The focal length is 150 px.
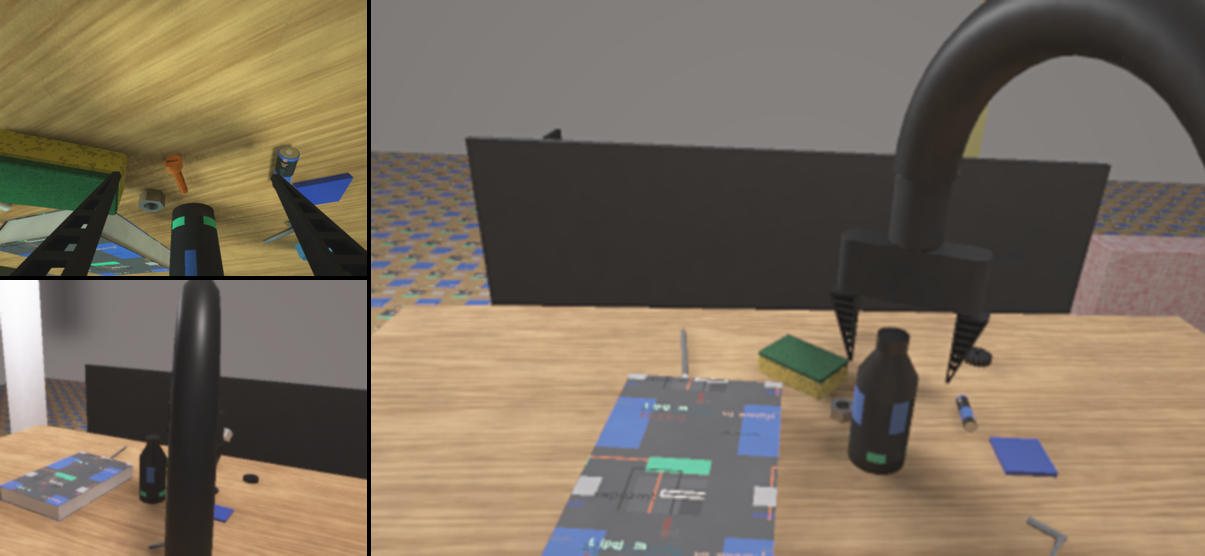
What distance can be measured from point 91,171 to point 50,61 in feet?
0.232

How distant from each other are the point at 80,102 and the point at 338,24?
149mm

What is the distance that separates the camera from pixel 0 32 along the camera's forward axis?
2.91 inches

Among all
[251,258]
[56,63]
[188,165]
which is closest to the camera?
[56,63]

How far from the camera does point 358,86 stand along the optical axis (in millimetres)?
93

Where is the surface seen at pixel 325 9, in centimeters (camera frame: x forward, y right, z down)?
(6.9, 6.6, -5.9)

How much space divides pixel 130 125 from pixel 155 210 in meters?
0.110

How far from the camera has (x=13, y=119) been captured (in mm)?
106

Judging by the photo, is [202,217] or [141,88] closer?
[141,88]

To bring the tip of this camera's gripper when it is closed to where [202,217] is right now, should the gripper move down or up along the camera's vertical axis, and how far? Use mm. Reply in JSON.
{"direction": "down", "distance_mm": 67}

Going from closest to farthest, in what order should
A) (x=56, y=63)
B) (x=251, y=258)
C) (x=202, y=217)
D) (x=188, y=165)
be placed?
(x=56, y=63), (x=188, y=165), (x=202, y=217), (x=251, y=258)

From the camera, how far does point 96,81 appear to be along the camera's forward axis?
9.0 centimetres

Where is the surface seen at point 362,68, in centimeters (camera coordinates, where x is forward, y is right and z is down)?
(8.6, 10.4, -4.0)

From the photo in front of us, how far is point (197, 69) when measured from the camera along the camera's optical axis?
0.281 feet

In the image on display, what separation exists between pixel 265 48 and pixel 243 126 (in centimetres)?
5.1

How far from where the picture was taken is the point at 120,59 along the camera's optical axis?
82 mm

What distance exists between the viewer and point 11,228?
8.02 inches

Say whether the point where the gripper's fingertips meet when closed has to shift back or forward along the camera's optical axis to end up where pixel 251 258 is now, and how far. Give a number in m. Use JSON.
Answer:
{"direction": "forward", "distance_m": 0.268}

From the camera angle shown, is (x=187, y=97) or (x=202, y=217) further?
(x=202, y=217)

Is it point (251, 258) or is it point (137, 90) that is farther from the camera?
point (251, 258)

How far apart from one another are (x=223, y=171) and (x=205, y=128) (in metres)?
0.059

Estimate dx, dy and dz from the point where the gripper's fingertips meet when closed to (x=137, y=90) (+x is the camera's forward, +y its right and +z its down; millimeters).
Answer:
(-14, -38, -56)

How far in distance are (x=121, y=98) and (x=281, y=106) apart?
0.107 metres

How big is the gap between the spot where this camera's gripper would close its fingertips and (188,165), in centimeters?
3.4

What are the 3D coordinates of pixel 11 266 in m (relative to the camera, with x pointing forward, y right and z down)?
(0.414, -0.478, 0.355)

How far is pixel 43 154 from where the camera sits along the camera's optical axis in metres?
0.105

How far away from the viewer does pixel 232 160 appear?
137mm
